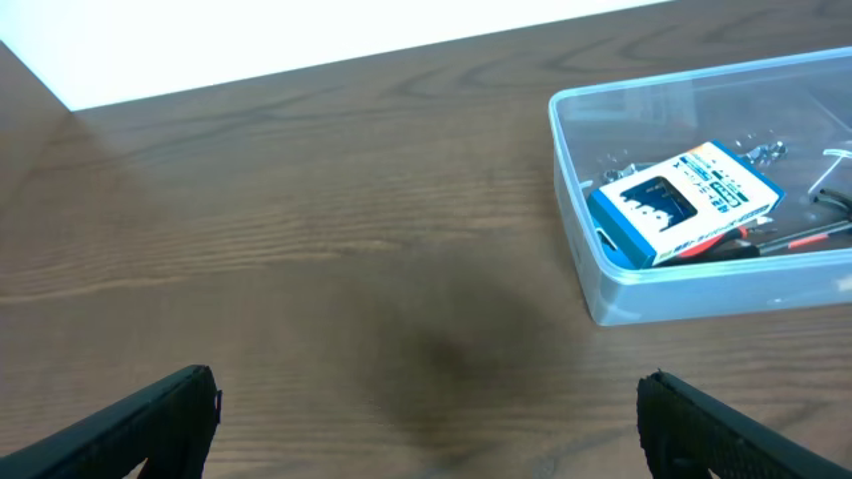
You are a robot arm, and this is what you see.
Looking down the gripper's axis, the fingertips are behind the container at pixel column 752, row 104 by 13in.
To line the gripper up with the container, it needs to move 11in to the right.
